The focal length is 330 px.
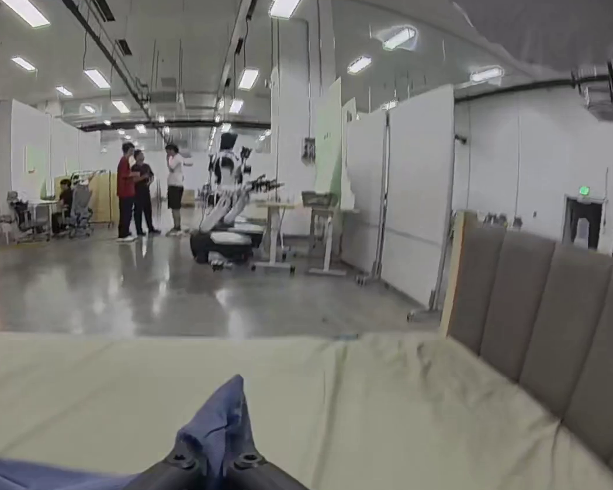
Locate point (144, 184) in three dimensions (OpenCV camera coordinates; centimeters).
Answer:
(-276.2, -115.3, 531.2)

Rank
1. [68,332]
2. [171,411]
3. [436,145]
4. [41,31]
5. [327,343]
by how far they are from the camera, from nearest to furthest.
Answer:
[171,411] < [327,343] < [68,332] < [436,145] < [41,31]

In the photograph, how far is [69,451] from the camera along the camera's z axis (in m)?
0.319

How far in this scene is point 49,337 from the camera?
0.649m

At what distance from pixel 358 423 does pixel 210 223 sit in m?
3.508

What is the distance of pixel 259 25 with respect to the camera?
625.9cm

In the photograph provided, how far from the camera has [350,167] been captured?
13.189 ft

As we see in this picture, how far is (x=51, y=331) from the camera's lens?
1.636 meters

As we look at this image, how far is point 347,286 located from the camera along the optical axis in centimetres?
326.0

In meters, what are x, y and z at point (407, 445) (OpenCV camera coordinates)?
(0.181, 0.306, 0.461)

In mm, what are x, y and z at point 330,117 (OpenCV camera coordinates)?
(336, -1493, 3802)

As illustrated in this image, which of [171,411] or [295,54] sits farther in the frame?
[295,54]

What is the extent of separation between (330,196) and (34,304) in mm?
3057

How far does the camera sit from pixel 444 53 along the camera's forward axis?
750.0 centimetres

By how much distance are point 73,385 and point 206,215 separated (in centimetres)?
343.2

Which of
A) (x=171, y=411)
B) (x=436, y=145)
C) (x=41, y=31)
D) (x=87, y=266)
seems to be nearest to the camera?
(x=171, y=411)

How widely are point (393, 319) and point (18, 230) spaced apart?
6420 mm

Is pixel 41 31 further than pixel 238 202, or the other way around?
pixel 41 31

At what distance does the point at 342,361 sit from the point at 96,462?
0.562 m

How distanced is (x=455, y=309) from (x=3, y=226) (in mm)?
7069

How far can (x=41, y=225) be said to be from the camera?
491.9 centimetres

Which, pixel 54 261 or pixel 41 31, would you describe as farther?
pixel 41 31

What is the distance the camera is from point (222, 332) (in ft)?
6.405
